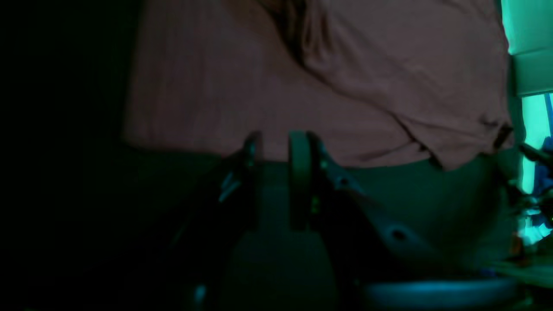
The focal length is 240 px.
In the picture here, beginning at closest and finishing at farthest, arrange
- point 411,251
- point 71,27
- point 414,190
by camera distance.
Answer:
point 411,251
point 71,27
point 414,190

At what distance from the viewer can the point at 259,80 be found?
0.192 meters

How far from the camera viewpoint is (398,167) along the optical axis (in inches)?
11.83

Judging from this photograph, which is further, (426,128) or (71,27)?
(426,128)

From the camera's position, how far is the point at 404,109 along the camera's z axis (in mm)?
306

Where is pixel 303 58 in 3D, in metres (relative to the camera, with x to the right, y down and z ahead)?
(0.021, -0.091, 0.213)

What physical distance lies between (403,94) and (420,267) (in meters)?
0.308

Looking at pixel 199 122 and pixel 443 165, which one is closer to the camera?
pixel 199 122

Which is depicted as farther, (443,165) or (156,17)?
(443,165)

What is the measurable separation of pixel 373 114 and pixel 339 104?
56 millimetres

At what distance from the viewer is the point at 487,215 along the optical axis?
0.455 metres

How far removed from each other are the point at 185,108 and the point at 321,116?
126 millimetres

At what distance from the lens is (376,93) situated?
0.274 m

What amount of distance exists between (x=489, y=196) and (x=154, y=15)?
0.611m

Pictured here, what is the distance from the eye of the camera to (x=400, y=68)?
1.008 feet

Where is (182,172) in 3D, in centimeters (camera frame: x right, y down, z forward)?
(-6.5, 0.9, 15.4)

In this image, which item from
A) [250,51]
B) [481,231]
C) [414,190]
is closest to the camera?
[250,51]

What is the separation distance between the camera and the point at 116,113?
13.7 centimetres

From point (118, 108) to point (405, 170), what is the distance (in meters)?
0.313

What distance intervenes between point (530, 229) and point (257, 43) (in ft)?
2.596

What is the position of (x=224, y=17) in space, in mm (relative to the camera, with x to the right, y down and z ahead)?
(-43, -108, 179)

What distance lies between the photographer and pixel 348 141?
0.810 feet

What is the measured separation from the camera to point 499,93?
513mm
